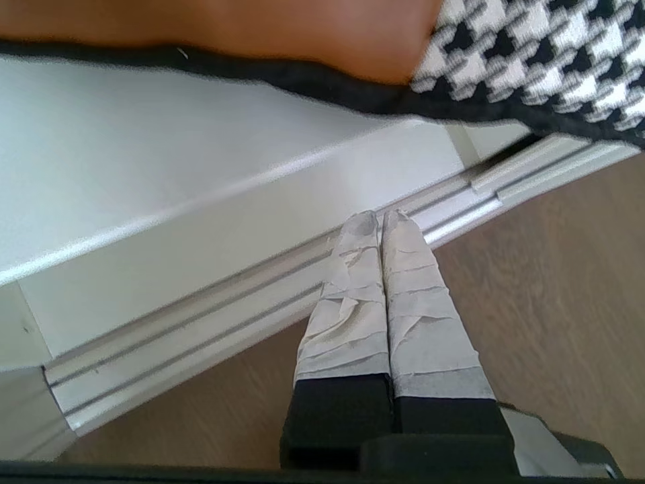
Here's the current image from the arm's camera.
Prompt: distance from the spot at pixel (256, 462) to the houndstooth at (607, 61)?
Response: 72.5 cm

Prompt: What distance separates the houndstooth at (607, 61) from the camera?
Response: 19.0 cm

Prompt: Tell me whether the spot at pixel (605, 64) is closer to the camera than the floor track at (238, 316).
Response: Yes

